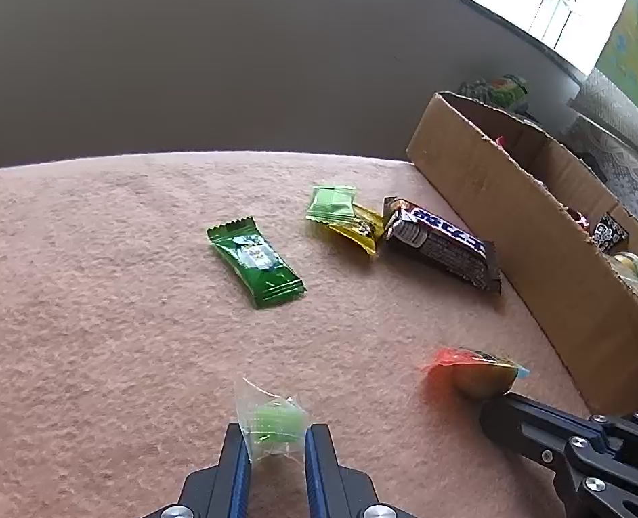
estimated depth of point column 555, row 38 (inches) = 66.5
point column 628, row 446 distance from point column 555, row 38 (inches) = 90.2
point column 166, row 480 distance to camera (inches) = 4.1
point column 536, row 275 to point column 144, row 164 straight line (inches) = 9.2
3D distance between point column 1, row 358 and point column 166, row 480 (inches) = 2.9
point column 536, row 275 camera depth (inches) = 8.8
